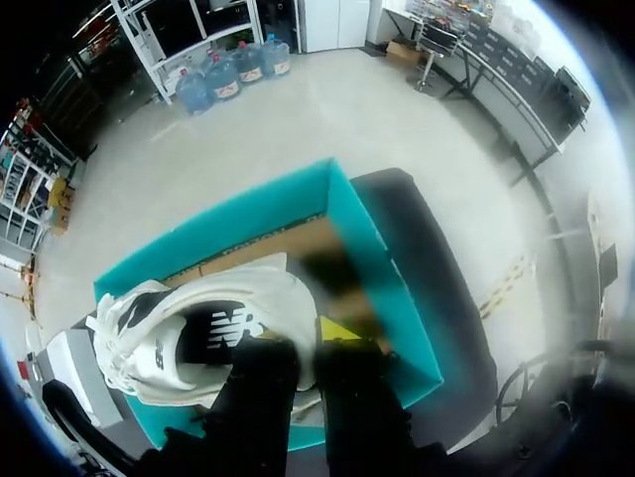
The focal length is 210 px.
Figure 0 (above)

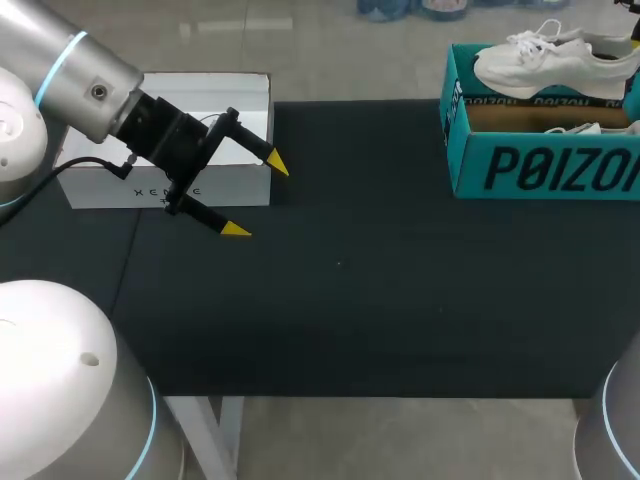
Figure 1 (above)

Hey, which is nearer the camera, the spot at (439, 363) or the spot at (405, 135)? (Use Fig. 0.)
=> the spot at (439, 363)
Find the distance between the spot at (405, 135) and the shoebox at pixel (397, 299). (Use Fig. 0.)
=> roughly 1.59 m
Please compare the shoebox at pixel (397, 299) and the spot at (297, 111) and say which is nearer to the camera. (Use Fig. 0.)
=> the shoebox at pixel (397, 299)
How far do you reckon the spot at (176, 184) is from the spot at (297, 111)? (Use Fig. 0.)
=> roughly 1.10 m
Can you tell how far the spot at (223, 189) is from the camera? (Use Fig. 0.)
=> roughly 1.28 m
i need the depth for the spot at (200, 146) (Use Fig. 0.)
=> roughly 1.39 m
